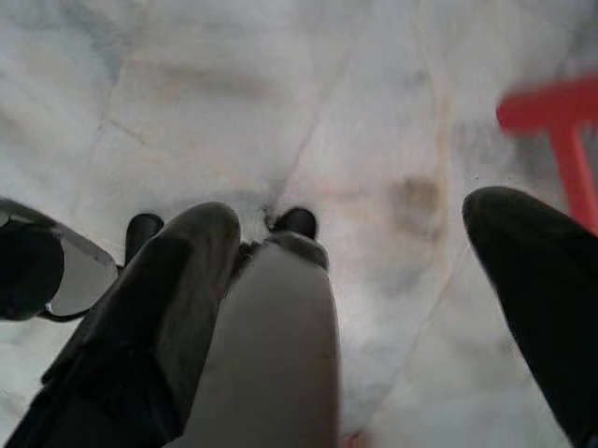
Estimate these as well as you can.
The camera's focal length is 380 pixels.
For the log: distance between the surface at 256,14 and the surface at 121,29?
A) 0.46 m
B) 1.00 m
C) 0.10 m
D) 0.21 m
D)
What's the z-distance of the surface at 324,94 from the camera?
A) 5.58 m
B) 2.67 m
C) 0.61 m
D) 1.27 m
C)
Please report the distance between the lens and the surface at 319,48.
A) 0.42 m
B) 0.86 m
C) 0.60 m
C)
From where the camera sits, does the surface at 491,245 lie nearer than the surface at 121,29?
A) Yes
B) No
A)
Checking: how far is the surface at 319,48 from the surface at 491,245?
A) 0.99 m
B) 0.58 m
B)
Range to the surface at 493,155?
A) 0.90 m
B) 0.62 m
B)
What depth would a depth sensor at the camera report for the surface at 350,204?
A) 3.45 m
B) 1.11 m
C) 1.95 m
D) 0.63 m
D)
